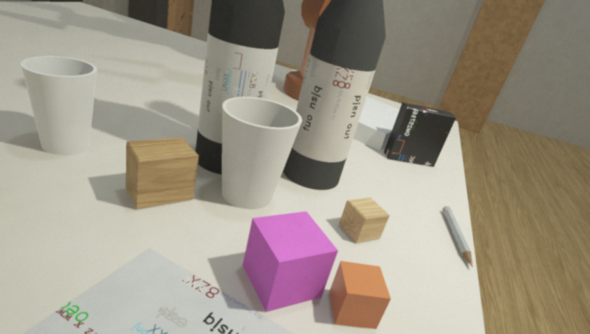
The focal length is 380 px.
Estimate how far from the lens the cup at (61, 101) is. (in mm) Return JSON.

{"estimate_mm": 371}

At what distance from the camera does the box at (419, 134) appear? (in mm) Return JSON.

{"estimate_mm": 573}

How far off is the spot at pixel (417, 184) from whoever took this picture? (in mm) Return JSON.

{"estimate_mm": 536}

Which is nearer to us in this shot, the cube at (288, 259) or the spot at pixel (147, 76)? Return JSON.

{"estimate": "cube at (288, 259)"}

